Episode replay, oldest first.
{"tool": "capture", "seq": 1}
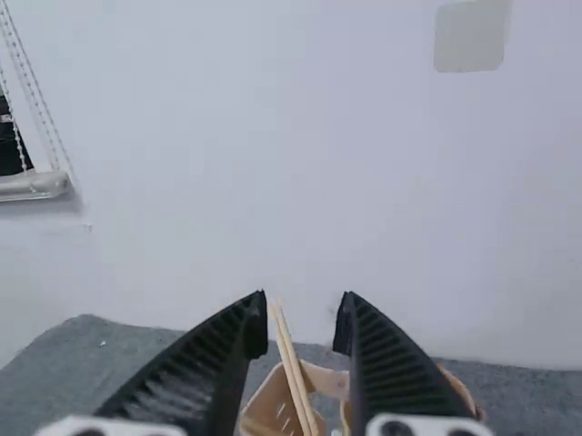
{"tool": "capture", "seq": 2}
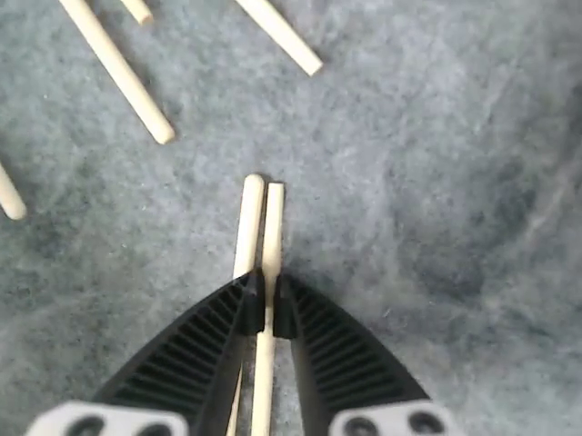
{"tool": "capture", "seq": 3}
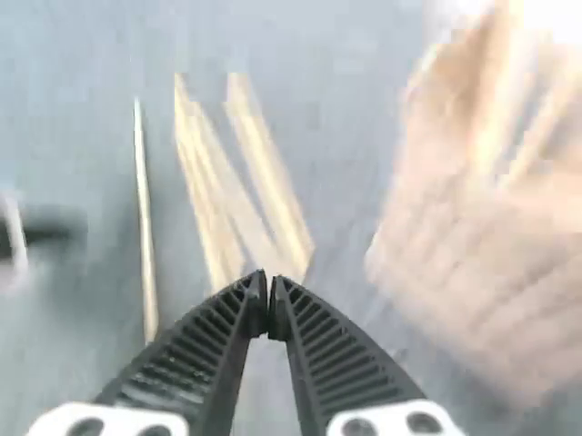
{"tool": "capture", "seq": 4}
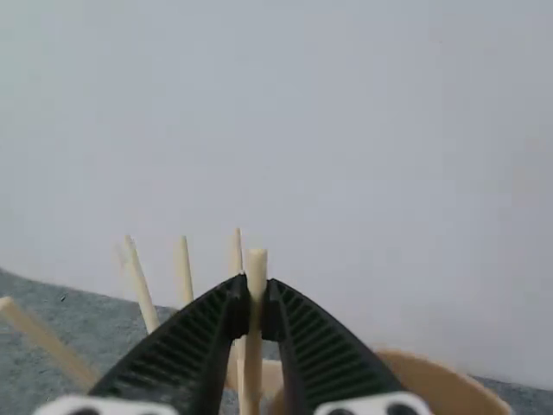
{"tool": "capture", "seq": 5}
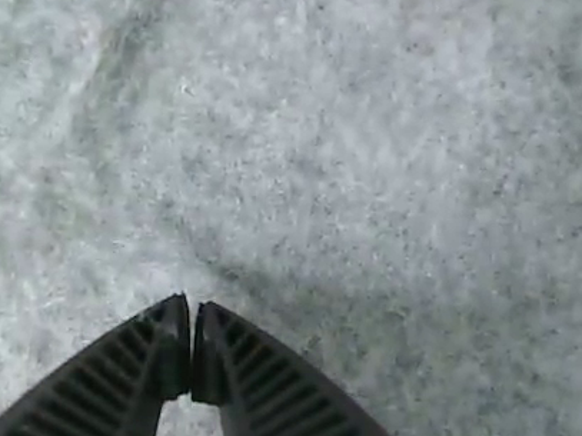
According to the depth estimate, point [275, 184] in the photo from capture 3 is 34.8 centimetres from the camera.
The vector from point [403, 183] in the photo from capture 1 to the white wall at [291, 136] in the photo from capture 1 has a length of 12.8 centimetres.
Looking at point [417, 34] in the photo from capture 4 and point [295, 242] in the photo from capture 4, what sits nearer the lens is point [417, 34] in the photo from capture 4.
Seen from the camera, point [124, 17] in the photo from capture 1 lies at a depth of 44.5 centimetres.
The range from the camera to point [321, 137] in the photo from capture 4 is 32.3 centimetres.
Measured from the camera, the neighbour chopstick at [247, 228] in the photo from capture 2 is 12.3 centimetres away.
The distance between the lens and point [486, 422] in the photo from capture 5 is 14.4 centimetres.
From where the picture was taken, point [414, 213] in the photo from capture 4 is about 32.5 centimetres away.
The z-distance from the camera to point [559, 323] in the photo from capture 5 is 14.8 centimetres.
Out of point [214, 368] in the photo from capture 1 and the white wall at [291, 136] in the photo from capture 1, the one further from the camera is the white wall at [291, 136] in the photo from capture 1.
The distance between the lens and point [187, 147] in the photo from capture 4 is 36.7 centimetres.
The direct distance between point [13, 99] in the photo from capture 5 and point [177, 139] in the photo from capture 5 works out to 3.9 centimetres.
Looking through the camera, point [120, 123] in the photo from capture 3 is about 39.6 centimetres away.
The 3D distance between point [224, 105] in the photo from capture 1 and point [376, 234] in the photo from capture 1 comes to 22.4 centimetres.
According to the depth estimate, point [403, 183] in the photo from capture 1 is 43.0 centimetres from the camera.
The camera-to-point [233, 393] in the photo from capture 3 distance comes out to 10.0 centimetres.
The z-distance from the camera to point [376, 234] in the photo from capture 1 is 46.9 centimetres.
